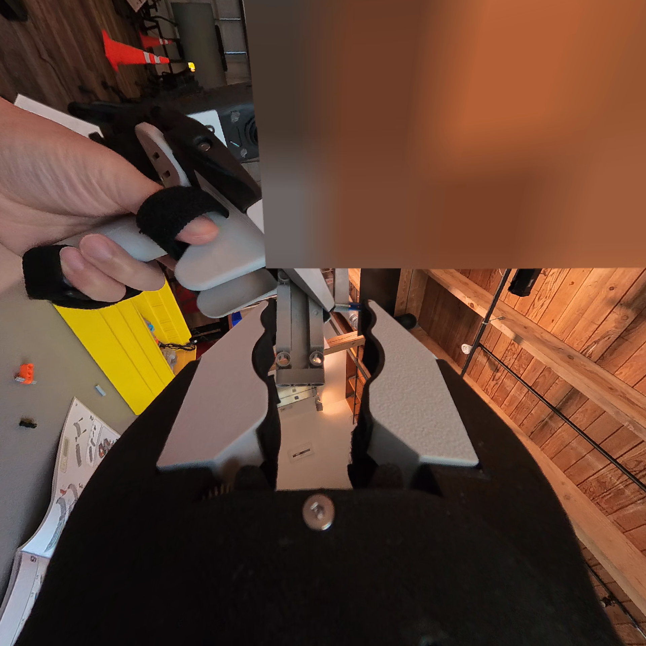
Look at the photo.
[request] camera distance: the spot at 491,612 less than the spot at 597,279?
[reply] yes
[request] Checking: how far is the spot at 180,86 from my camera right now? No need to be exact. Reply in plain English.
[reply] It's 15 ft away.
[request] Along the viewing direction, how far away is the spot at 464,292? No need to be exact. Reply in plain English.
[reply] It's roughly 10 ft from the lens.
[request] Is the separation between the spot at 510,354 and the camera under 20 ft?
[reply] yes
